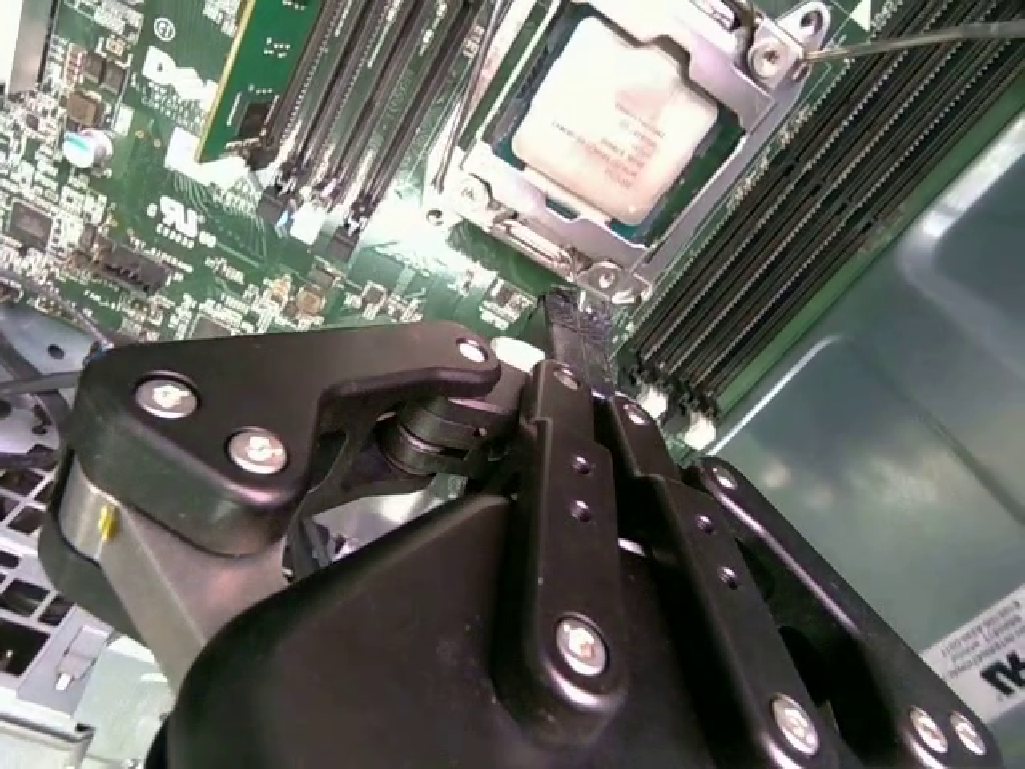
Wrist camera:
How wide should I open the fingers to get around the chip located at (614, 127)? Roughly 44 mm.
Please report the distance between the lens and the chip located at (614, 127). Roughly 164 mm.
